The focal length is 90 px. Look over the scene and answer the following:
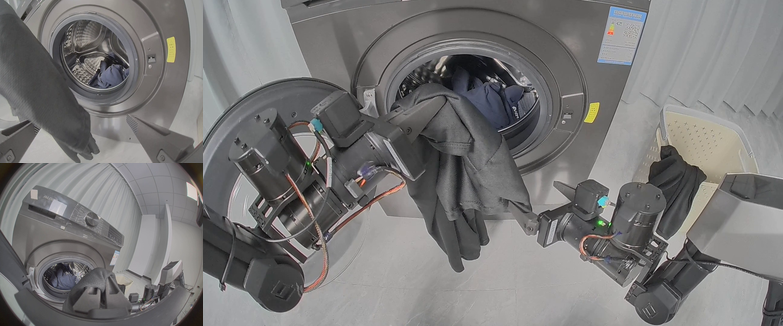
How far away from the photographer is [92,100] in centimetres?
35.1

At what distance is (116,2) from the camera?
149 millimetres

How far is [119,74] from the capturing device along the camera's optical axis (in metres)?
0.416

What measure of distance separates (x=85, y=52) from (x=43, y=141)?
2.409 ft

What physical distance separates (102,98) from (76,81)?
0.159m

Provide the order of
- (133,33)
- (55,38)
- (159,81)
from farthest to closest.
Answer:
(55,38) → (159,81) → (133,33)

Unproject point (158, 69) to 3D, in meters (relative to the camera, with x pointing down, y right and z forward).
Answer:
(-0.026, 0.142, 0.199)

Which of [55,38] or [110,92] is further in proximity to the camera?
[110,92]

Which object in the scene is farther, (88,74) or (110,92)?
(88,74)

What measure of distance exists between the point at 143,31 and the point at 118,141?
0.545 meters

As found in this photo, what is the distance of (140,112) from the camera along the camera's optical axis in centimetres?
29.0

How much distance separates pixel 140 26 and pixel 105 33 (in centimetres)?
32.4

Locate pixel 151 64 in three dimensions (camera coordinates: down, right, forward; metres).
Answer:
(-0.037, 0.124, 0.202)

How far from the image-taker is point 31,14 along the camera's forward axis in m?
0.205

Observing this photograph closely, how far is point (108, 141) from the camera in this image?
1.575 ft

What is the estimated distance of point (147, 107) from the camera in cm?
26.9

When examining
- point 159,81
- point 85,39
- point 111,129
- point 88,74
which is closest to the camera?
point 159,81

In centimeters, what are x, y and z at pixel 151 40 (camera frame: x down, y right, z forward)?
(-8.6, 11.4, 17.4)

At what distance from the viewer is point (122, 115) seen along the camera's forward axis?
32.6cm

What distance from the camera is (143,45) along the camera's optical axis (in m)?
0.187

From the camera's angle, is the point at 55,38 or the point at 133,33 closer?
the point at 133,33

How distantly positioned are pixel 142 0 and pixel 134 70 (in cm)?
16.1

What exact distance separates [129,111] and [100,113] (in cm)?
12.6
